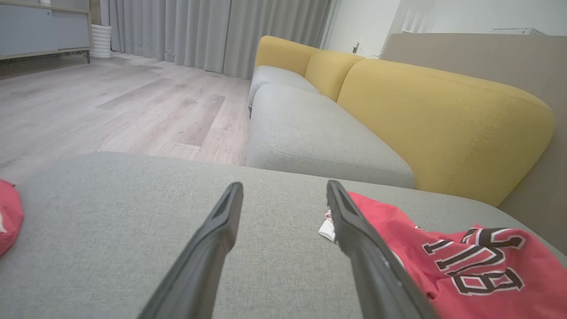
The point at (151, 56) is it farther from camera than the point at (137, 68)?
Yes.
Depth to the point at (215, 47), please. Use a full sentence.
The camera is separated from the point at (215, 47) by 3.3 metres.
What's the depth of the point at (474, 40) in this frame? Tell me briefly.
The point at (474, 40) is at a depth of 1.0 metres.
From the camera's point of view, which is nearer: the point at (316, 277) or the point at (134, 64)? Use a full sentence.
Of the point at (316, 277) and the point at (134, 64), the lower depth value goes to the point at (316, 277).
I'd like the distance from the camera to the point at (489, 293). Use a full sentence.
The distance between the lens and the point at (489, 293) is 0.2 metres.
